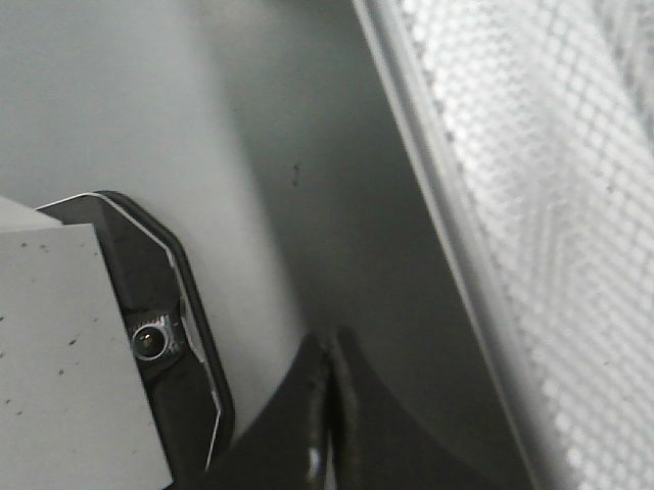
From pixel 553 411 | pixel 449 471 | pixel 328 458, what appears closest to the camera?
pixel 449 471

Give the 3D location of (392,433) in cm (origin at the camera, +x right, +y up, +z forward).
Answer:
(1.0, -2.9, 7.3)

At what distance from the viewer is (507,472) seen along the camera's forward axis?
235mm

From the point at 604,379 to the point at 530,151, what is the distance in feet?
0.335

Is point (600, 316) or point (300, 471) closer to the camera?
point (300, 471)

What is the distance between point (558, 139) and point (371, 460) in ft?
0.661

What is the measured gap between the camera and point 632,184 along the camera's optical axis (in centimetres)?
22.5

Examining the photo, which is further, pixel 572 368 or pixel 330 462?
pixel 572 368

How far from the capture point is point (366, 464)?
0.212ft

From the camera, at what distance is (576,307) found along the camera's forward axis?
0.709ft

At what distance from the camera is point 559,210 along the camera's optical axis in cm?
22.1

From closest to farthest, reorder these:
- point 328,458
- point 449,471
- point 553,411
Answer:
point 449,471
point 328,458
point 553,411

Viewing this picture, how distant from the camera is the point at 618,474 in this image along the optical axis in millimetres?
209

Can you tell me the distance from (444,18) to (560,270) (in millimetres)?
125

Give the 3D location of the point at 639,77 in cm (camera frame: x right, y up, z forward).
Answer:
(14.5, 7.2, 23.4)

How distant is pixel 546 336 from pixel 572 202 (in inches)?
2.34

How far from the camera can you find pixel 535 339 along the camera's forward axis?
215 mm

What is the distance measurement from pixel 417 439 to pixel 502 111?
0.623 feet

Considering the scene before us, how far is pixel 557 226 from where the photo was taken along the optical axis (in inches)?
8.67

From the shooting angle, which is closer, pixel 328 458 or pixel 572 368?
pixel 328 458

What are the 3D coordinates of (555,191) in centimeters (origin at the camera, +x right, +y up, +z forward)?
(10.2, 1.8, 22.3)

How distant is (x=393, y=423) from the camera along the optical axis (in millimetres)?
76
